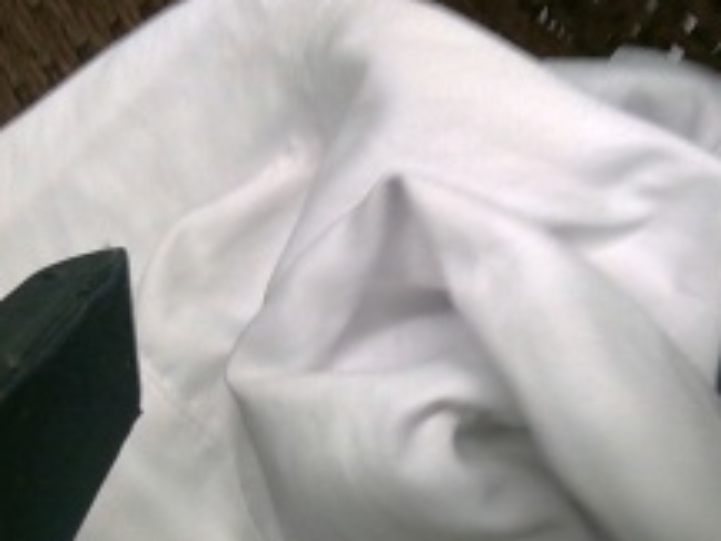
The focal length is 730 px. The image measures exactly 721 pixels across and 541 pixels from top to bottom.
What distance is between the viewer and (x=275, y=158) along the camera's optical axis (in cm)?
18.4

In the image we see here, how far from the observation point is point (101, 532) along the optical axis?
166 mm

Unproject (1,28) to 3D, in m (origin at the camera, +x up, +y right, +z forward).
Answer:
(0.074, -0.110, 0.217)

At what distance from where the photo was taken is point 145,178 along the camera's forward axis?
7.48 inches

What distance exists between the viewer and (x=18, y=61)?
8.39 inches

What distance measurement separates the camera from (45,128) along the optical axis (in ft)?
0.641

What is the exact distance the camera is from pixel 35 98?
0.208 metres

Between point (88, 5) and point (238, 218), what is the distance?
0.094 metres

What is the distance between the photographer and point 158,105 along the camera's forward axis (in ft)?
0.620

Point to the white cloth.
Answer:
[392, 228]

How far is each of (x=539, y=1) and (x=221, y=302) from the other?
120mm

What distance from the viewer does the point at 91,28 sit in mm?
215

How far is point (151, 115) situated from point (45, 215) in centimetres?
4.0

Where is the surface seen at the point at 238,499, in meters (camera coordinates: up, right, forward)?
(-0.051, -0.027, 0.164)
